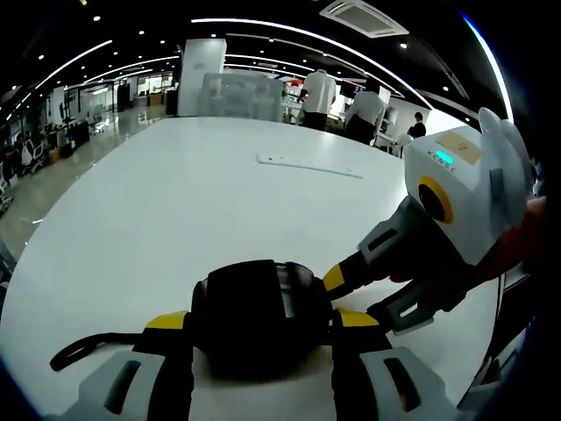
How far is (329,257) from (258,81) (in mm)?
1039

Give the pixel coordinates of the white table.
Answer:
[175, 202]

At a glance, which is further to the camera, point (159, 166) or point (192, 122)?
point (192, 122)

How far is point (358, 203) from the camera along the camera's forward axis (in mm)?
332

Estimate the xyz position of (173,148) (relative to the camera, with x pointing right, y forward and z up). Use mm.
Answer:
(-231, 377, 173)

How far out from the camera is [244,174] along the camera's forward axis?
0.326 meters

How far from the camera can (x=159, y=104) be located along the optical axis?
3951 millimetres

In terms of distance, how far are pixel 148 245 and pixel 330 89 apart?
275.1cm

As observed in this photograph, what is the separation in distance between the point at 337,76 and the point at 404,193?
675.7cm

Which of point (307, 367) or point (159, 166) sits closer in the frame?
point (307, 367)

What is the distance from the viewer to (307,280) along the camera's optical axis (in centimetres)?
8.7

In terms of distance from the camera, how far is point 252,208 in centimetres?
25.6

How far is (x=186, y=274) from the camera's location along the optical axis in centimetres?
16.1

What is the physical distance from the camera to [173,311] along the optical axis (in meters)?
0.130

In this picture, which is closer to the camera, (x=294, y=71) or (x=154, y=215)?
(x=154, y=215)

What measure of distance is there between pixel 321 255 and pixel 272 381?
0.148 meters

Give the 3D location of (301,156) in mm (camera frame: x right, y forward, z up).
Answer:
(81, 463, 170)

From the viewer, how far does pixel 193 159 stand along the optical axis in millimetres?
345
